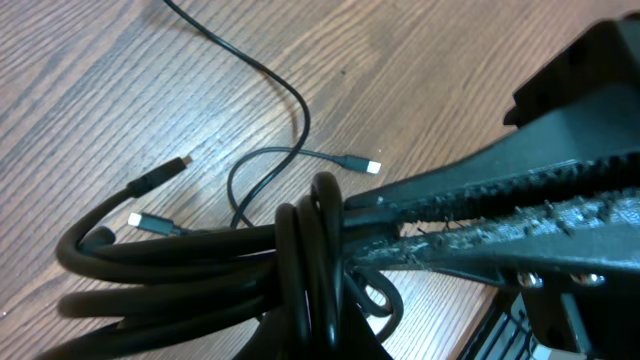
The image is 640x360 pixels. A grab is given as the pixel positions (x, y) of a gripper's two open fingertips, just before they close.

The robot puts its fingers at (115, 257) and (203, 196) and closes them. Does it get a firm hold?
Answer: No

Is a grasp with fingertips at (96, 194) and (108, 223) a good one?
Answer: Yes

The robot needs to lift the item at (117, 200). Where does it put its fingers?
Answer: [[121, 172], [146, 209]]

